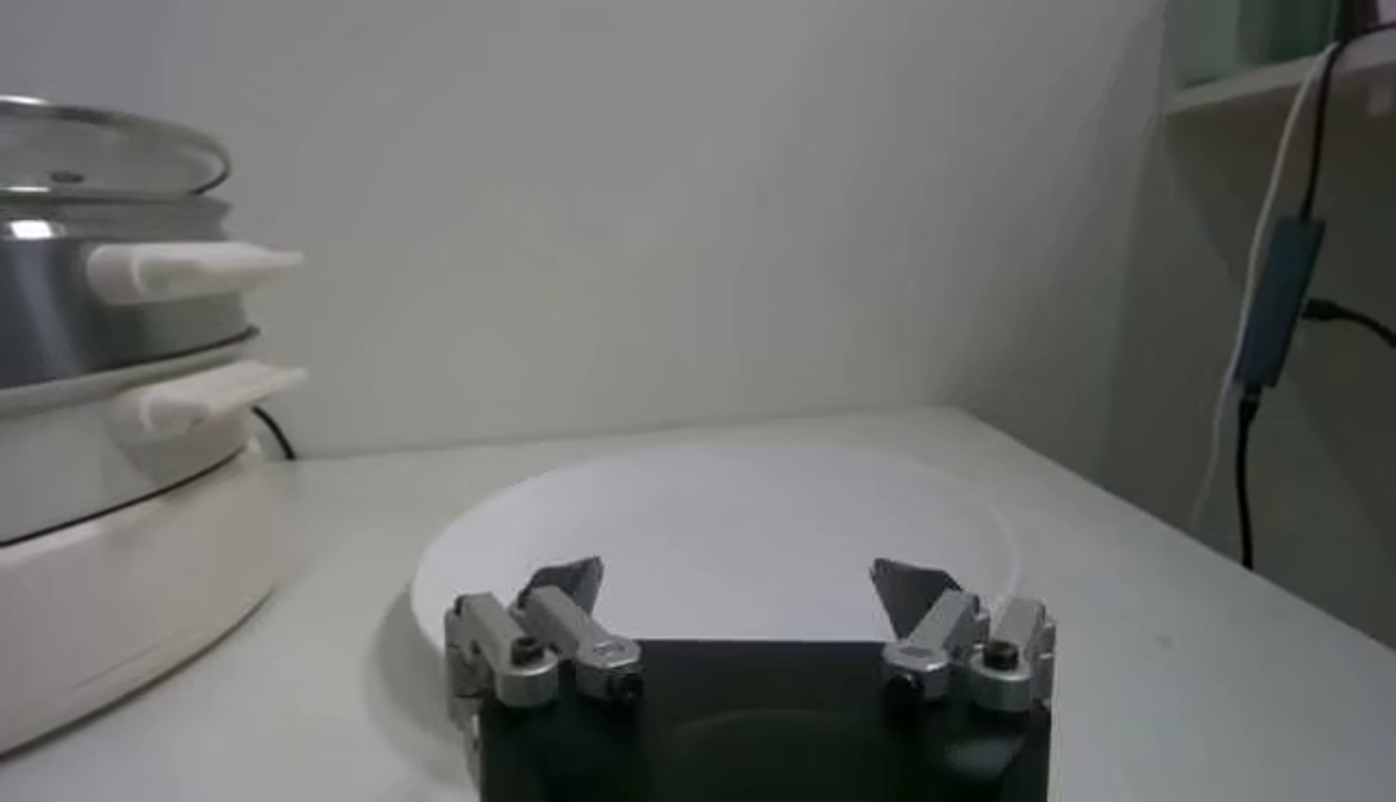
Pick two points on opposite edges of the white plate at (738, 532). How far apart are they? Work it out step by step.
Actual span ≈ 31.4 cm
Edges: (427, 551), (1011, 537)
Span in the image = √((1011 − 427)² + (551 − 537)²) = 584 px
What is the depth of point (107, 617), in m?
0.305
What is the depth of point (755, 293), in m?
0.701
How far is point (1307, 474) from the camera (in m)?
0.701
